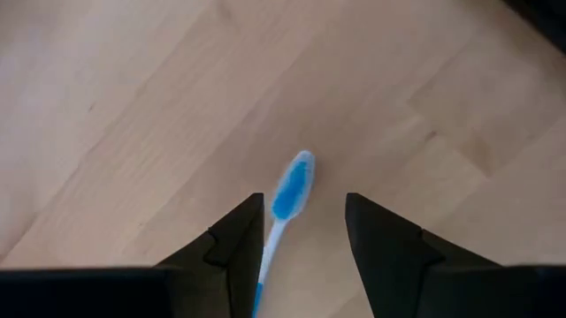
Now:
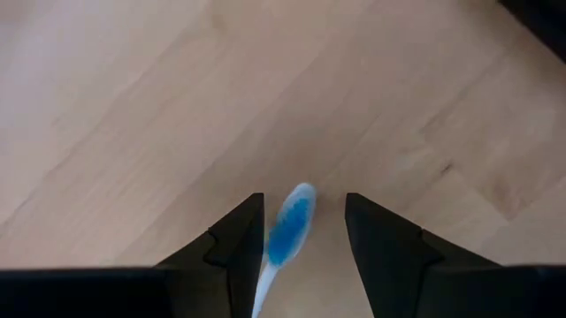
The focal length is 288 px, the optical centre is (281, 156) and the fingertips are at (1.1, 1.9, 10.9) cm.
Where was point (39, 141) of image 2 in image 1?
[76, 126]
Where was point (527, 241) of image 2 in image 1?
[504, 196]
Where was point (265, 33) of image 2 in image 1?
[268, 21]
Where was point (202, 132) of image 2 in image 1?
[215, 111]
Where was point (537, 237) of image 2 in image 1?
[513, 192]
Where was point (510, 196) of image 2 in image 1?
[489, 156]
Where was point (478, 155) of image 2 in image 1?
[460, 120]
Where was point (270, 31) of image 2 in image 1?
[272, 19]
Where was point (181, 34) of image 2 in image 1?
[193, 25]
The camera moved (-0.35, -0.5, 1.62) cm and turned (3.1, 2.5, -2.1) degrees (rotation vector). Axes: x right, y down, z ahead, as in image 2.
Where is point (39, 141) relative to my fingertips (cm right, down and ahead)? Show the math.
Same point in image 1: (76, 126)
Lens distortion: small
Without the rotation = (76, 126) rotated by (-3.1, -2.5, 2.1) degrees = (59, 133)
Shift in x = 59 - 39 = 20 px
Pixels from centre = 59 - 281 = -222 px
Depth = (focal length * move right - pixels from centre * move ahead) / shift = (288 * (-0.35) - (-222) * 1.62) / 20 = (-100.8 - (-359.64)) / 20 = 258.84 / 20 = 12.9 cm
Right of the camera ≈ -11.0 cm
Down from the camera ≈ -0.7 cm
From the fingertips = (right, down, depth) - fingertips = (-11.0, -0.7, 12.9) - (1.1, 1.9, 10.9) = (-12.1, -2.6, 2.0) cm
Between the fingers? no
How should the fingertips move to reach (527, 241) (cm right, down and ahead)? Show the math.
Same point in image 1: (504, 196)
Lens distortion: small
Without the rotation = (504, 196) rotated by (-3.1, -2.5, 2.1) degrees = (485, 218)
Shift in x = 485 - 527 = -42 px
Pixels from centre = 485 - 281 = 204 px
Depth = (focal length * move right - pixels from centre * move ahead) / shift = (288 * (-0.35) - 204 * 1.62) / (-42) = (-100.8 - 330.48) / (-42) = -431.28 / (-42) = 10.3 cm
Right of the camera = (x - centre x) * depth / focal length = (527 - 281) * 10.3 / 288 = 8.8 cm
Down from the camera = (y - centre y) * depth / focal length = (241 - 156) * 10.3 / 288 = 3.0 cm
From the fingertips = (right, down, depth) - fingertips = (8.8, 3.0, 10.3) - (1.1, 1.9, 10.9) = (7.7, 1.1, -0.6) cm
Between the fingers? no
